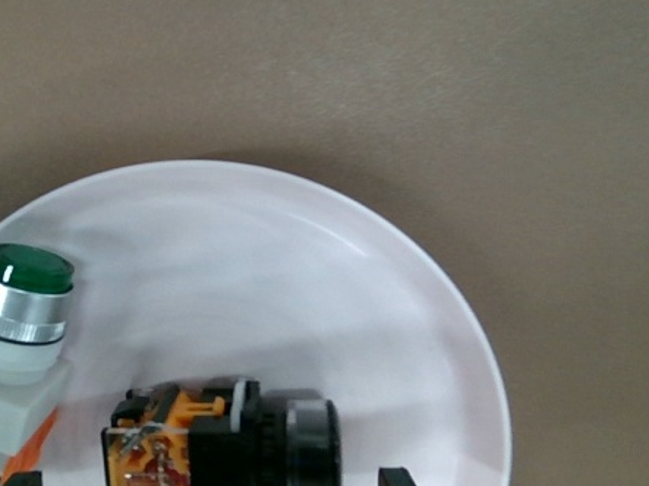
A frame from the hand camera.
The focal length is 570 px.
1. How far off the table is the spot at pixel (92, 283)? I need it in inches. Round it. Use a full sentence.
The spot at pixel (92, 283) is 0 in above the table.
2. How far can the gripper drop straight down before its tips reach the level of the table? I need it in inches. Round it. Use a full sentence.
To bring its tips level with the table, the hand must descend 1 in.
